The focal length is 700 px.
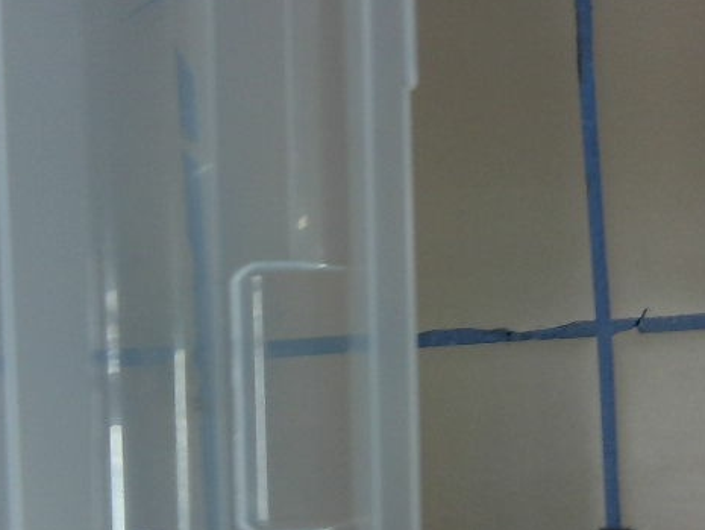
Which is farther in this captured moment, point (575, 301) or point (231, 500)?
point (575, 301)

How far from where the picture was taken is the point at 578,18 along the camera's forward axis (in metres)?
0.430

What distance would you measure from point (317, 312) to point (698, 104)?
26.8 cm

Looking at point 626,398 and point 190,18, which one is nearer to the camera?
point 190,18

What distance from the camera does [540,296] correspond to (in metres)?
0.423

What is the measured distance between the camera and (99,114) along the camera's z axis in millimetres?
384

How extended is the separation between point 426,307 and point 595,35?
19.4 centimetres

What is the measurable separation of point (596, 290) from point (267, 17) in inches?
9.91

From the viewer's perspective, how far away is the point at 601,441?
0.427 m

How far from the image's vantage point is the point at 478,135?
0.419 m

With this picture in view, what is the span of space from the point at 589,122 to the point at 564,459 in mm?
204

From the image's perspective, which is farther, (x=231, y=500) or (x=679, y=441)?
(x=679, y=441)

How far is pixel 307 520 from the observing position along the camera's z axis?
1.303 ft

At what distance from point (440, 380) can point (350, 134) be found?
6.00 inches

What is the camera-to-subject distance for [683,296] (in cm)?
43.8

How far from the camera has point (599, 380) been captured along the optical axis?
0.428 m

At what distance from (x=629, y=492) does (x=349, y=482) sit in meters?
0.175

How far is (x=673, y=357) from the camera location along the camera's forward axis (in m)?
0.436

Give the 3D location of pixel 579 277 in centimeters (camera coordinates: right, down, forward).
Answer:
(13.7, 0.7, 42.7)

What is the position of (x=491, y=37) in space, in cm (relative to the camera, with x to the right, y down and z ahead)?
(8.2, -13.4, 42.1)

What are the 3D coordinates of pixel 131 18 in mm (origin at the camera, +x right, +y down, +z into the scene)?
(-122, -135, 388)
